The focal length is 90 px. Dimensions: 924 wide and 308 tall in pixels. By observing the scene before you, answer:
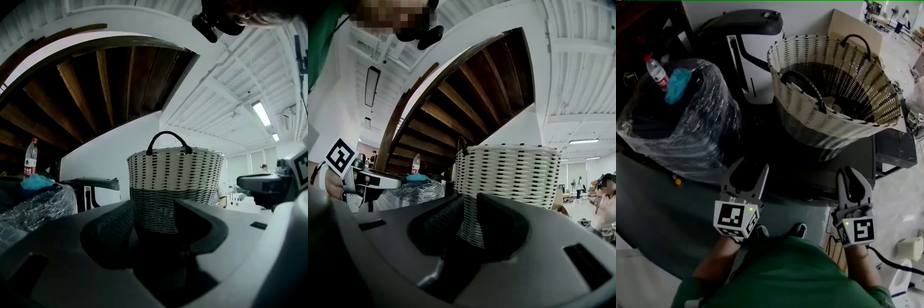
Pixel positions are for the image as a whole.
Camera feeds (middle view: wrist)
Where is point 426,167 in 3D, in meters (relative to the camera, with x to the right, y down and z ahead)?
(-0.656, 0.237, 1.611)

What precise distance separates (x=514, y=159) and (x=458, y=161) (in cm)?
18.1

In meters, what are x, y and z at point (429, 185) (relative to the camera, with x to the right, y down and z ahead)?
(-0.269, 0.257, 0.705)

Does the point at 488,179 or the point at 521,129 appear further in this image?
the point at 521,129

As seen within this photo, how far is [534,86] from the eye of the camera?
864 mm

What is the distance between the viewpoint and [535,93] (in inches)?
36.88

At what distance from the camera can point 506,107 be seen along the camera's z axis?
1.292 metres

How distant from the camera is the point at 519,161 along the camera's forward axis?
0.163 meters

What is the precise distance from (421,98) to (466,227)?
1106mm

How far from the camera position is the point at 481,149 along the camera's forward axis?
211mm

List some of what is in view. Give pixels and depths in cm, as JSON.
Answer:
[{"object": "basket", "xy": [511, 175], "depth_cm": 17.0}]

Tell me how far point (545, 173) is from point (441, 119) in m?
1.173

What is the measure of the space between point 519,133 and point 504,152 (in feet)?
5.194

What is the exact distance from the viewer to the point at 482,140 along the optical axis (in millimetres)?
1796

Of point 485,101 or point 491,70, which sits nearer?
point 491,70

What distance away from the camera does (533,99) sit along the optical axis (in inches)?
48.58

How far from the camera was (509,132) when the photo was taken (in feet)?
4.968

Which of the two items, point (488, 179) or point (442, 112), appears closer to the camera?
point (488, 179)
